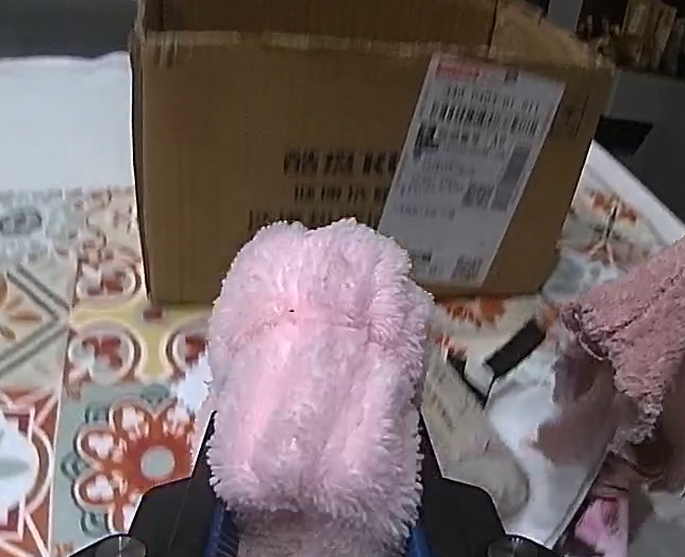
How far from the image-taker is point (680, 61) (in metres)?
2.314

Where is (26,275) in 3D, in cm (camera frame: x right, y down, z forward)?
(-18.8, -0.1, 35.7)

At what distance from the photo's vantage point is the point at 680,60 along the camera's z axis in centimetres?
231.8

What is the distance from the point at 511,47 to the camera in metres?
0.407

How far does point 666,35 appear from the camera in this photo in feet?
7.199

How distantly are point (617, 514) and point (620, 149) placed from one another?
2.515 meters

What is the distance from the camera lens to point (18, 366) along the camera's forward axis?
0.982 feet

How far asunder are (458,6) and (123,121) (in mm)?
299

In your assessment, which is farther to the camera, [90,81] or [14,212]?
[90,81]

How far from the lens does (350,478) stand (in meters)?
0.083

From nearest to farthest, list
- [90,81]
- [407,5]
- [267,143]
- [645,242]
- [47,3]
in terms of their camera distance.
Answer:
1. [267,143]
2. [407,5]
3. [645,242]
4. [90,81]
5. [47,3]

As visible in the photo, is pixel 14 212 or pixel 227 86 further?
pixel 14 212

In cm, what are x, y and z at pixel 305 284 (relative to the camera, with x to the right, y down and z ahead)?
(-0.6, 0.1, 10.2)

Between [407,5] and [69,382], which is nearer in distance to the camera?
[69,382]

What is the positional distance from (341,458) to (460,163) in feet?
0.846

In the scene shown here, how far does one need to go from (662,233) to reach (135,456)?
42.7 centimetres

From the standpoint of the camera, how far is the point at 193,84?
0.885ft

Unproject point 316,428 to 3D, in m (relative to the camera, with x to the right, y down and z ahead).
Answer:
(-0.003, 0.021, 0.088)

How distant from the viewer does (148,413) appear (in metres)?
0.290

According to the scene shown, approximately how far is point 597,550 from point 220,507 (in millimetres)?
201

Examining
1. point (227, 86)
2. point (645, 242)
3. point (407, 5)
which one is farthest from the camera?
point (645, 242)

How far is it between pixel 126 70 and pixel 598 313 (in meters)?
0.599

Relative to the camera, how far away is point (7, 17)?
2.125 ft
